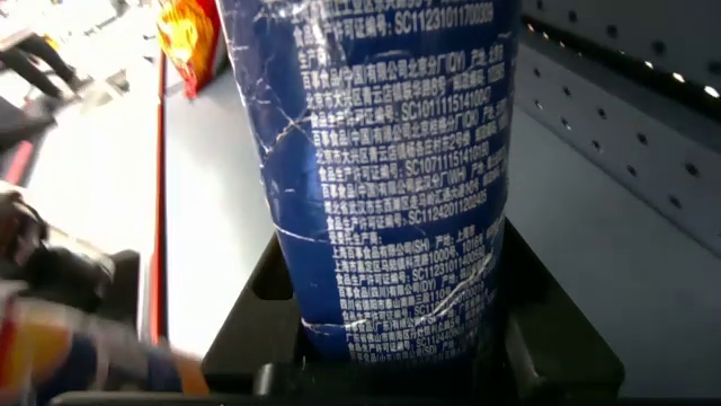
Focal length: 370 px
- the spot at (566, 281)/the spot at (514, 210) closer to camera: the spot at (566, 281)
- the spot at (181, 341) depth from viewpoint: 0.255 m
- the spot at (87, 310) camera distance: 0.437 m
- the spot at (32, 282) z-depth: 0.386 m
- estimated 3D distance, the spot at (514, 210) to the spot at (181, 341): 0.244 m
